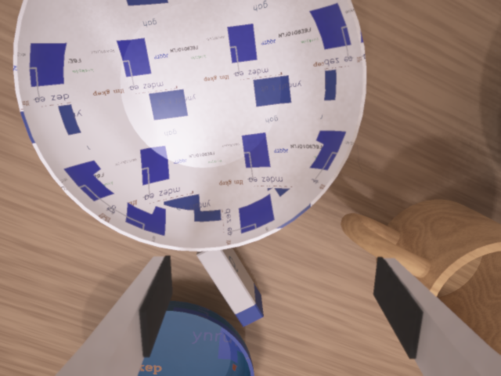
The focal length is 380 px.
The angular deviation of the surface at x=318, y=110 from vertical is 46 deg.
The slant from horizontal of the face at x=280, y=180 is 46 deg.
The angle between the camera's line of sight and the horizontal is 73 deg.
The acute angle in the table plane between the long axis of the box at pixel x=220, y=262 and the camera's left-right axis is 61 deg.
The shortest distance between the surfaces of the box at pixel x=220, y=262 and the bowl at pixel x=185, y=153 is 1.3cm.
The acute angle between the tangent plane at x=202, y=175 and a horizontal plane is 36 deg.
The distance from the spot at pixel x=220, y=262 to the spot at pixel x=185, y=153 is 6.3cm.
